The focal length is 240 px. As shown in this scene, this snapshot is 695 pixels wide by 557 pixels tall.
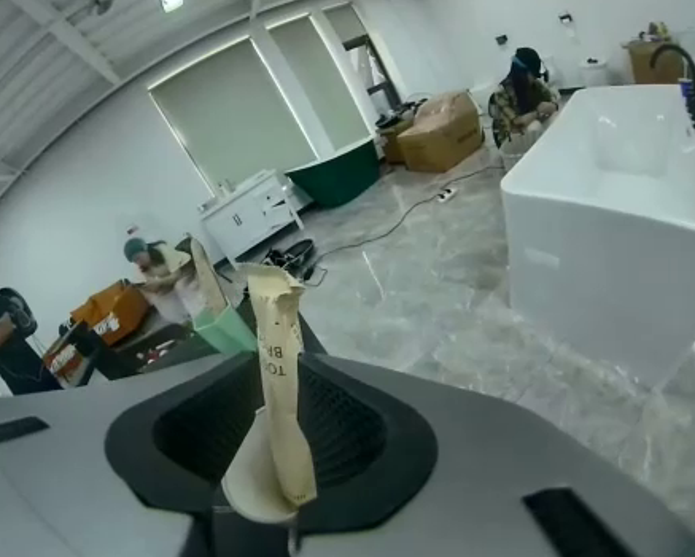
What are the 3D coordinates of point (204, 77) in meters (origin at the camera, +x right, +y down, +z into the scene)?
(-1.653, -2.486, 1.959)

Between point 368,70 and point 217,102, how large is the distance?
8.203 feet

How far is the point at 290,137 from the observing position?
284.1 cm

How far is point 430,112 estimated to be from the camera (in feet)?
7.825

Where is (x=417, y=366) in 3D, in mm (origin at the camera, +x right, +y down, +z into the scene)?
(305, 377, 1055)

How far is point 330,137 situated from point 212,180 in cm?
177.0

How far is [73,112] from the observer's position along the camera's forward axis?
3.742 feet

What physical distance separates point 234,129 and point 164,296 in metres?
2.224

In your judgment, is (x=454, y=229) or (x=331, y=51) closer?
(x=454, y=229)

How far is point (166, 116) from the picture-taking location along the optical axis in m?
1.923

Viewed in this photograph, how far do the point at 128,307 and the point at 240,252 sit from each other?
5.271ft

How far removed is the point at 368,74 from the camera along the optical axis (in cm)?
310.9

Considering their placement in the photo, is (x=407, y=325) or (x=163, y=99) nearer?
(x=407, y=325)

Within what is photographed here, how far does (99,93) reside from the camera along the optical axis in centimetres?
122.7

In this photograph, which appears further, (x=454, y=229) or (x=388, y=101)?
(x=388, y=101)

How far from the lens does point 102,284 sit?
2158 mm

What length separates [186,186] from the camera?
235.5 cm
